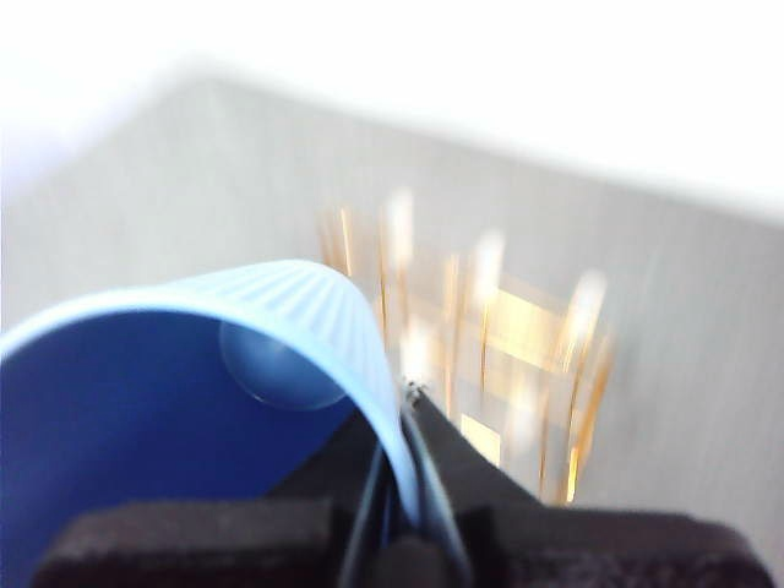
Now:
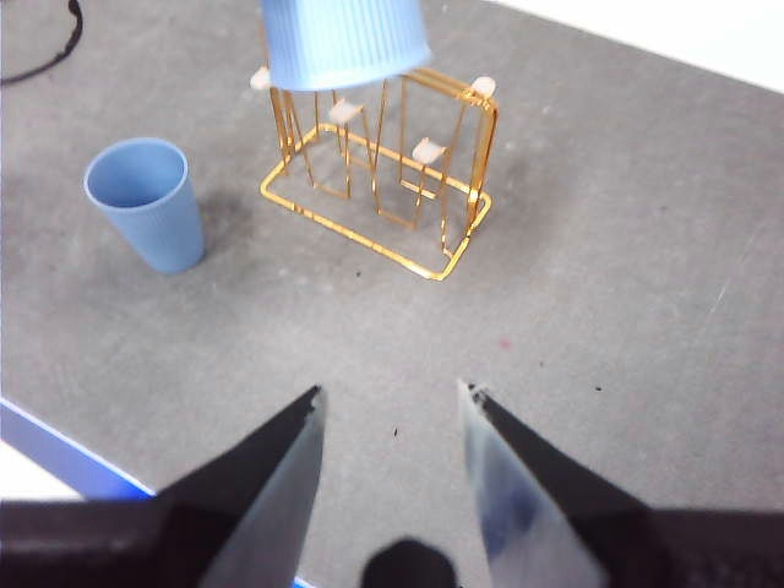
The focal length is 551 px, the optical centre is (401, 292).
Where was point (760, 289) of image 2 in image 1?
out of view
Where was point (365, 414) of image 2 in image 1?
out of view
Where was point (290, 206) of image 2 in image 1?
hidden
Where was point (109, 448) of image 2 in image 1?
out of view
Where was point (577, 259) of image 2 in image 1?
[722, 494]
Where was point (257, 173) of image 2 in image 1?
hidden
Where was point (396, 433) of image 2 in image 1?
out of view
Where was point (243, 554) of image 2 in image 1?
on the gripper
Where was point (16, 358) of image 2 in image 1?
out of view
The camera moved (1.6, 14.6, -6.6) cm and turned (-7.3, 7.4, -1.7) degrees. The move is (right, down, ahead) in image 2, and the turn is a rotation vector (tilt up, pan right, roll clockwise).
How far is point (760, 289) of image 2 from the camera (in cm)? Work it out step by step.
In image 1: out of view, so can't triangulate
Estimated depth ≈ 55.7 cm
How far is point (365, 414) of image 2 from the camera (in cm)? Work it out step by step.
In image 1: out of view, so can't triangulate
Estimated depth ≈ 47.1 cm
